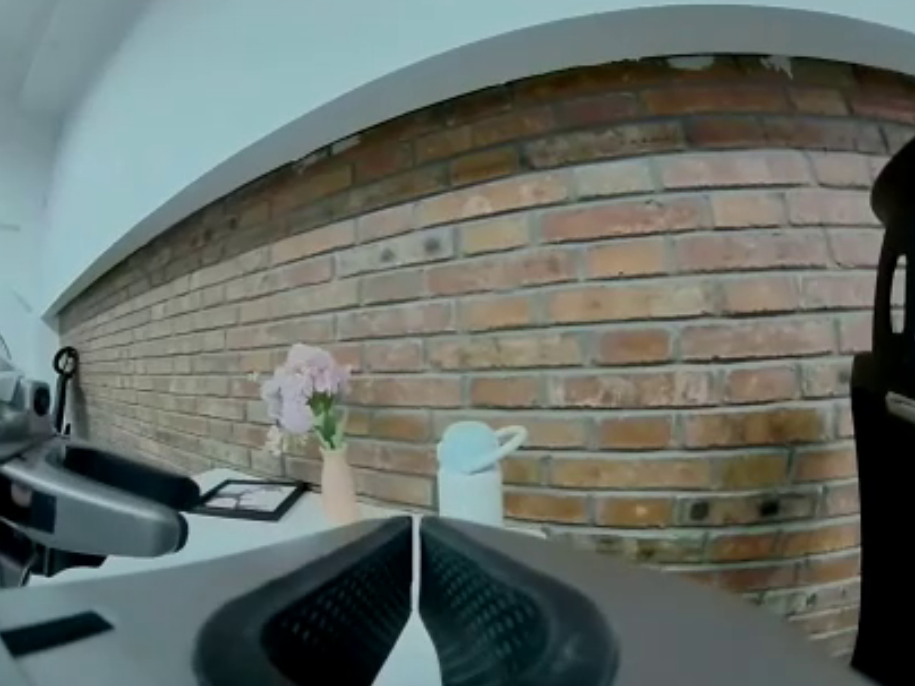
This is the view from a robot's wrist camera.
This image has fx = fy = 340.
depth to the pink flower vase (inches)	20.8
